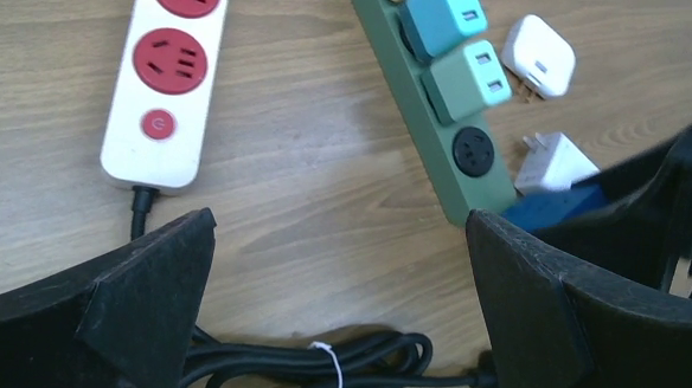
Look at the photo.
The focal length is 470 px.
<question>If a crop box centered on the blue cube socket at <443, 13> were slid until it was centered on the red power button at <159, 124>, would it slide left or right? Return JSON.</question>
<answer>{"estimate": "left"}</answer>
<question>If the camera had to face away from the red power button at <159, 124>, which way would it rotate, right or left? Return JSON.</question>
<answer>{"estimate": "right"}</answer>
<question>Should a person facing the camera turn left to look at the plug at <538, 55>? Return JSON.</question>
<answer>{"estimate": "yes"}</answer>
<question>Suppose someone nudged the blue cube socket closer to the gripper. In the camera's view, would it shift right or left? Return JSON.</question>
<answer>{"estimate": "left"}</answer>
<question>With y measured downward from the top of the image, whose center has the higher y number, the blue cube socket or the red power button at <159, 124>? Return JSON.</question>
<answer>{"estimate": "the red power button"}</answer>
